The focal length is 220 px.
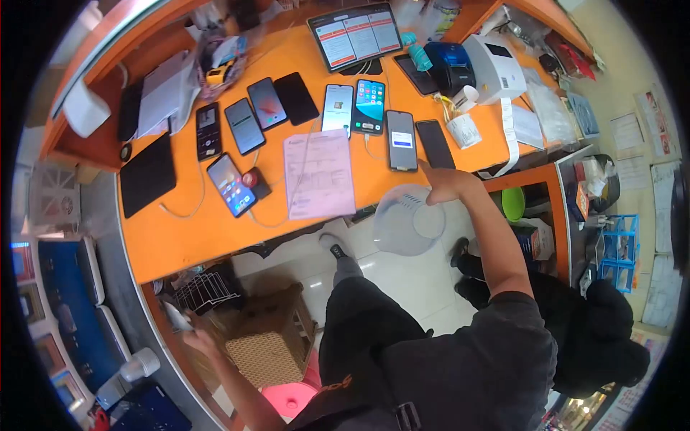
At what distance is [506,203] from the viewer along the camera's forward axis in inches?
43.44

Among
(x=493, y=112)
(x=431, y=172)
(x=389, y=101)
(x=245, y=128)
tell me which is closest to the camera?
(x=431, y=172)

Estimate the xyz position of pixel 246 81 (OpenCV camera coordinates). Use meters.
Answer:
(-0.299, -0.394, 0.493)

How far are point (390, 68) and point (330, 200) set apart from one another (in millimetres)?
450

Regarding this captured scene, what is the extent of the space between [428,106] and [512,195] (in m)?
0.981

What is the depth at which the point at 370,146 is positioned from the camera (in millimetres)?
532

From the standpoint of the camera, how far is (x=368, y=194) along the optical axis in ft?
1.748

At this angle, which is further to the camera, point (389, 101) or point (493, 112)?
point (493, 112)

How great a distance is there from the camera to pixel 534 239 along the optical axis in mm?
989

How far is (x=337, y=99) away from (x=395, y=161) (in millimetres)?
225

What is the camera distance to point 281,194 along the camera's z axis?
504 millimetres

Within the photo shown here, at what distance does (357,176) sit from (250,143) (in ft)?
0.934

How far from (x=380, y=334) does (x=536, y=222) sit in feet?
3.966

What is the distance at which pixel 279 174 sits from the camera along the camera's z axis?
0.503 metres

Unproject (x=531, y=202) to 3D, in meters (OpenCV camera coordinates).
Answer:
(1.214, -0.107, 1.118)

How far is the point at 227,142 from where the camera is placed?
0.488 meters

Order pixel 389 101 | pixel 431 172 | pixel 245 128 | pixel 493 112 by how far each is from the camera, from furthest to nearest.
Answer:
pixel 493 112
pixel 389 101
pixel 245 128
pixel 431 172

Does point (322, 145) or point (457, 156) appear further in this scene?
point (457, 156)

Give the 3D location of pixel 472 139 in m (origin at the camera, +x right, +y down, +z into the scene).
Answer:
(0.334, -0.217, 0.517)

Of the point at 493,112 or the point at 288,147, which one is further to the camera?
the point at 493,112

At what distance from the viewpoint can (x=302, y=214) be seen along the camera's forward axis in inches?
20.22

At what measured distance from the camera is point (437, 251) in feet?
4.758

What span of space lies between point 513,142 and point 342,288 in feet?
2.658
